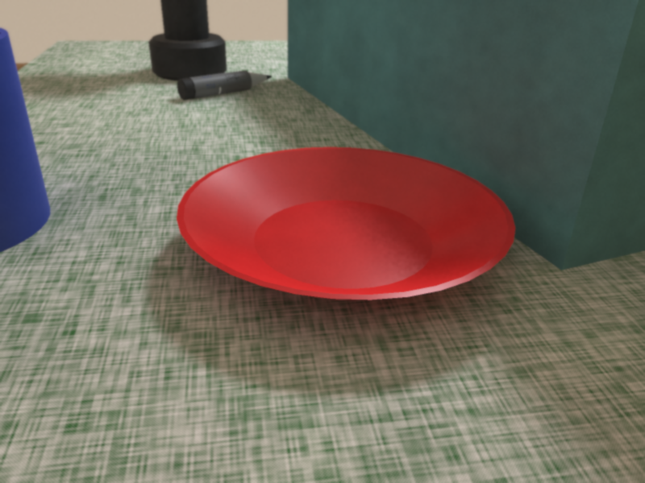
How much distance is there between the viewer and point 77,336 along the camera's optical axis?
0.20 meters

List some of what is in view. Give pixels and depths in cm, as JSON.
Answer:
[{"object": "plate", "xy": [345, 223], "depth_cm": 27.9}]

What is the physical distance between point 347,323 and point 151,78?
41.5 cm

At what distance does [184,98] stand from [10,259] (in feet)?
0.85

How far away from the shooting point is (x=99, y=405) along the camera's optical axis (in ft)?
0.57

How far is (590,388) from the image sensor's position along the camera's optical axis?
0.19 meters

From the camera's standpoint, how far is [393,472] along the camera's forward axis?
0.16 metres

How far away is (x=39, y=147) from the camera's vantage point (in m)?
0.37

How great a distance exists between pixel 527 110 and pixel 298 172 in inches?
4.79

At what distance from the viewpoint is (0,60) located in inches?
9.26

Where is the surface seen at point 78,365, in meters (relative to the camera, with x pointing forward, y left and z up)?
(0.191, 0.084, -0.043)

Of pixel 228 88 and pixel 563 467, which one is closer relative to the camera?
pixel 563 467

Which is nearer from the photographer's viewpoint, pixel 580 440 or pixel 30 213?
pixel 580 440

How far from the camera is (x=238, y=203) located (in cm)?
27.8

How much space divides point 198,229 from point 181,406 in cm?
8.5

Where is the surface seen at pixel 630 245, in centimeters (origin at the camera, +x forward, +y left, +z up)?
(26.4, -14.7, -0.2)

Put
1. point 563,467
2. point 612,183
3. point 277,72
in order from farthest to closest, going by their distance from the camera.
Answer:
1. point 277,72
2. point 612,183
3. point 563,467

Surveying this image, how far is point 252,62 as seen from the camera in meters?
0.61
